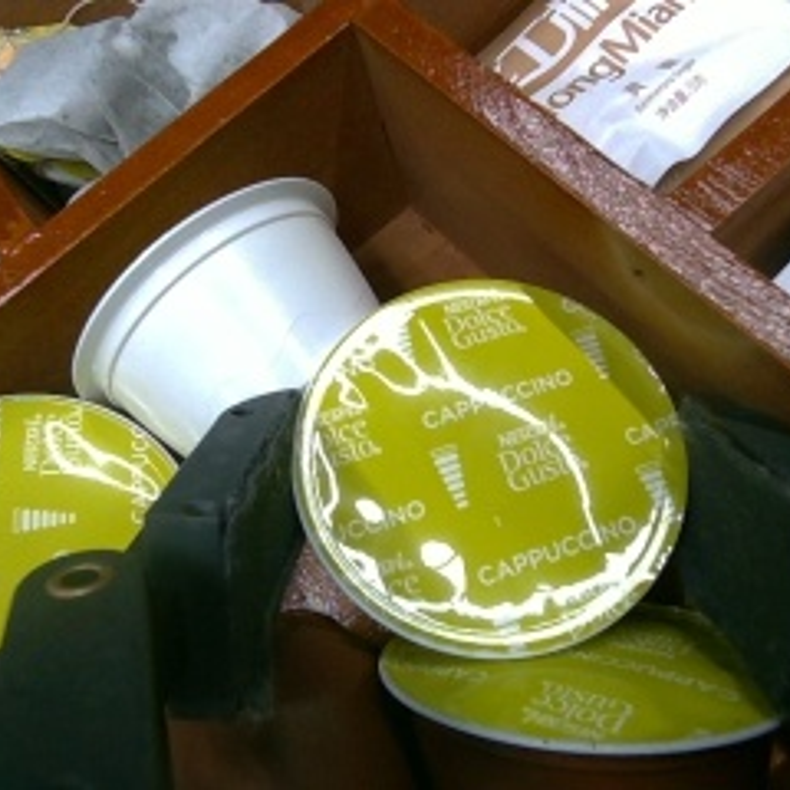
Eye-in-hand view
Operator: After the wrist spins the camera 360 degrees about its viewing axis, where does the white capsule at pixel (222, 304) appear, left or right?
Robot: Left
Operator: Suppose the green-lidded cappuccino capsule at pixel (488, 465) is centered in the frame; which way should the camera turn to center the white capsule at pixel (222, 304) instead, left or right?
Robot: Left
Operator: Reading the picture as a north-up map, is the green-lidded cappuccino capsule at pixel (488, 465) further south than the white capsule at pixel (222, 304)?
Robot: Yes
